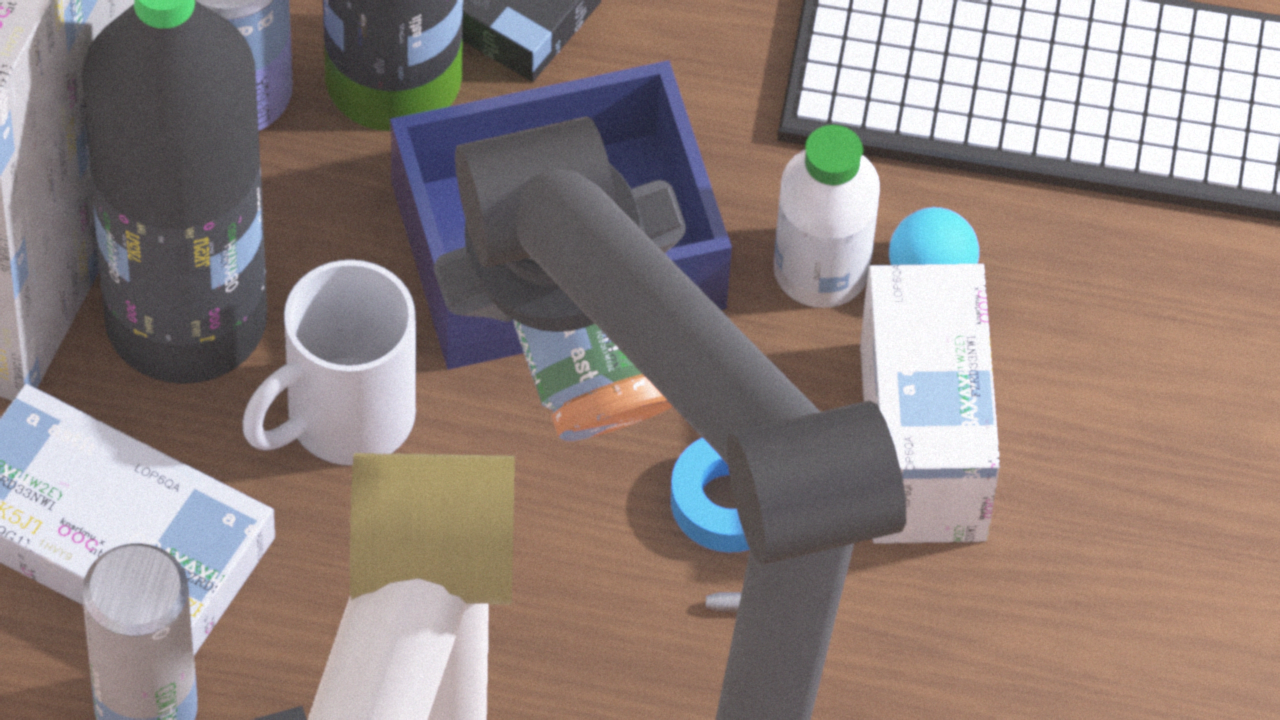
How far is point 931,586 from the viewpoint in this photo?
310.3cm

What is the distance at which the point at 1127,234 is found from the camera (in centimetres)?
322.1

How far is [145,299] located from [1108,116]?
0.55 m

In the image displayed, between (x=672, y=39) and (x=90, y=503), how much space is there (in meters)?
0.45

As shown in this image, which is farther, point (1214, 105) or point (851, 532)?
point (1214, 105)

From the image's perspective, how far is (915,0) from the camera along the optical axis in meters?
3.28

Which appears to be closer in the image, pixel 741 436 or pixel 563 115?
pixel 741 436

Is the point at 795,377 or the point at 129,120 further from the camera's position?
the point at 795,377

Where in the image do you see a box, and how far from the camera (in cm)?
(934, 394), 307.1 cm

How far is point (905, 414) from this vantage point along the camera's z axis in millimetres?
3064

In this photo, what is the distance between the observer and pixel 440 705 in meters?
2.67

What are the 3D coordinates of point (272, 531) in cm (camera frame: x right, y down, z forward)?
(-19.4, 9.0, 309.7)

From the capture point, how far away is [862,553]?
311.2 centimetres

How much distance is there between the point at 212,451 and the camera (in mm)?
3132

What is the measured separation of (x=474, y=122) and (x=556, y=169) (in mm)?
592

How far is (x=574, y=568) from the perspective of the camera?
3102mm

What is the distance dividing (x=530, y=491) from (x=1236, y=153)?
1.445ft

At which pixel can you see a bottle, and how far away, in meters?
[826,220], 3.119 meters

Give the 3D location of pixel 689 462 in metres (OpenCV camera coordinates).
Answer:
(0.026, 0.054, 3.116)
